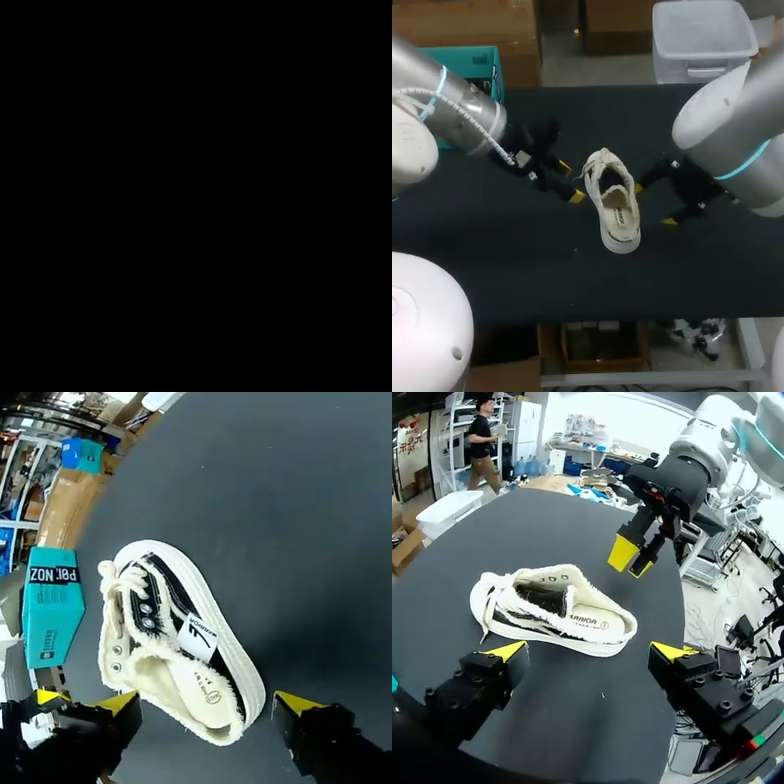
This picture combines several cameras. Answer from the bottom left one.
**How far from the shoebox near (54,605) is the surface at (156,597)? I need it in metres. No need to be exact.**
0.35 m

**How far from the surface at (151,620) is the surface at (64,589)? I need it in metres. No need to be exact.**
0.40 m

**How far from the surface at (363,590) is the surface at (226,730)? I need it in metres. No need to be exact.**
0.17 m

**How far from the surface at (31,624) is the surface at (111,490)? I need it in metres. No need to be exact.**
0.36 m

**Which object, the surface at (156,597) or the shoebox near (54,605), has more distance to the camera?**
the shoebox near (54,605)

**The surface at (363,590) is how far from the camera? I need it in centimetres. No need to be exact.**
13 cm

